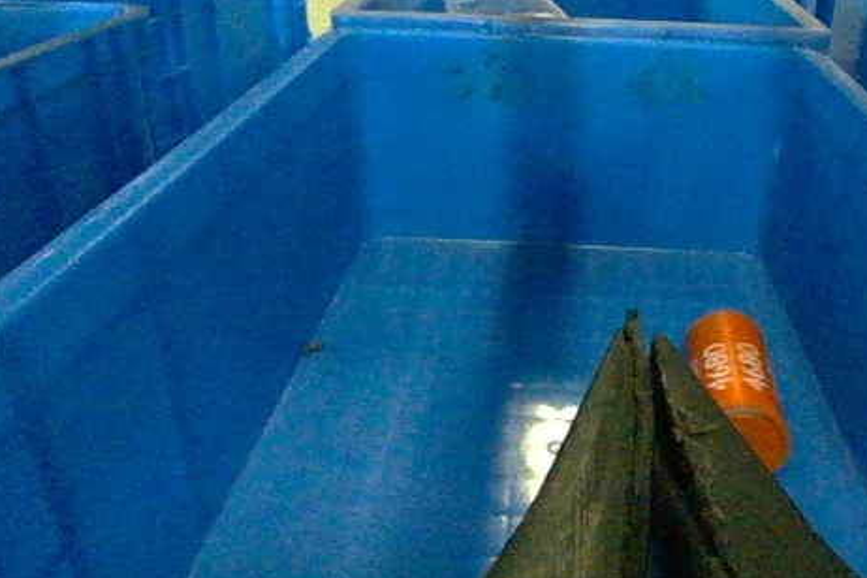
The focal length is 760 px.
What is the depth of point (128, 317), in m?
0.254
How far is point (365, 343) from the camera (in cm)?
45.4
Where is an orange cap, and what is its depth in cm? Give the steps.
Location: (726, 343)
Edges: (705, 315), (789, 449)
Size in pixels = √((789 − 705)² + (449 − 315)²) = 158 px
Physical size ≈ 8.1 cm
Distance from the camera = focal length × physical size ÷ size in pixels = 760 × 8.1 ÷ 158 = 39.0 cm
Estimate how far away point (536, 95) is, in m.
0.511
